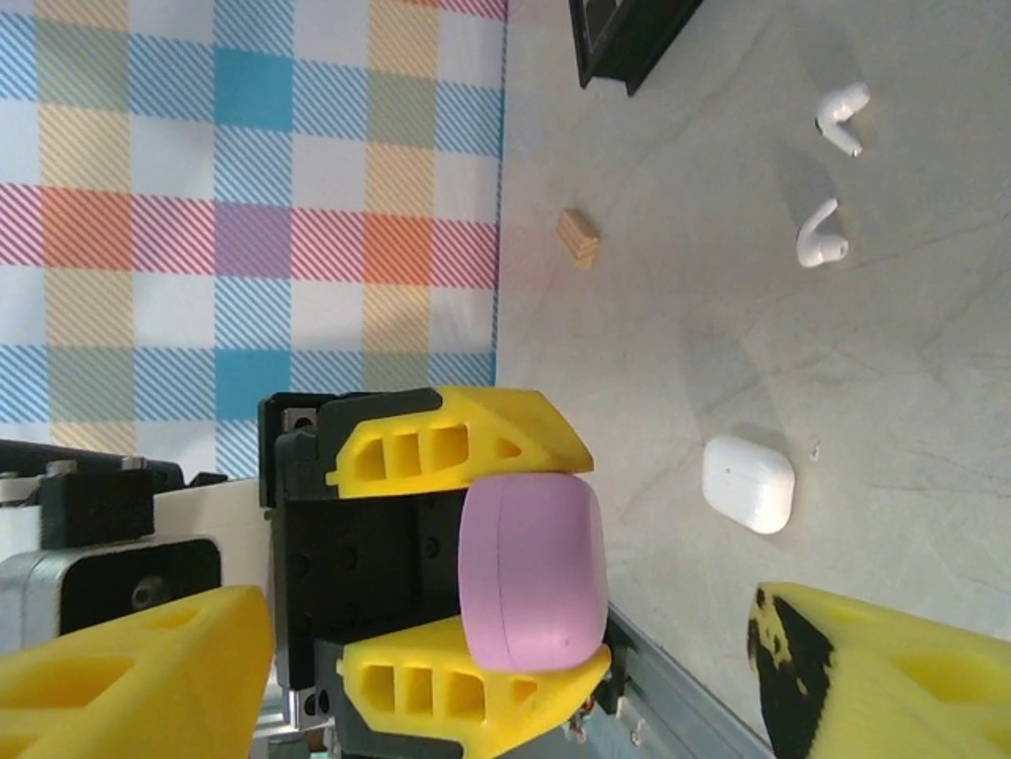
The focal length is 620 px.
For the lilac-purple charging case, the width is 30 mm.
